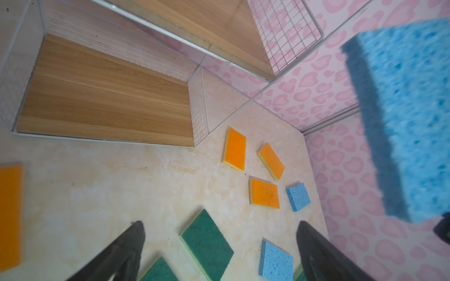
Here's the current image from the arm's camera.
Suppose something hits the blue sponge at pixel (277,260) on the side next to the green sponge at pixel (205,242). Does the blue sponge at pixel (277,260) move right or left in the image? -> right
If this image had been mistakenly mirrored left-to-right, on which side of the blue sponge at pixel (277,260) would the green sponge at pixel (205,242) appear, left or right? -> right
